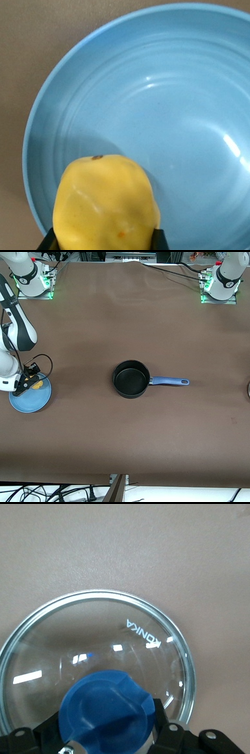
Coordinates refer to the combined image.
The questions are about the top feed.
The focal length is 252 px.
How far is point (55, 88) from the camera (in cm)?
15.5
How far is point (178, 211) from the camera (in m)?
0.18
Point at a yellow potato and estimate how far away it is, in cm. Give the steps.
Pixel: (106, 226)
Edges: (58, 242), (158, 209)
Size in the image = sqrt((158 - 58)^2 + (242 - 209)^2) = 105 px
Actual size: about 6.1 cm
Depth = focal length * actual size / size in the image = 252 * 6.1 / 105 = 14.6 cm
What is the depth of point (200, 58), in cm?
16.0
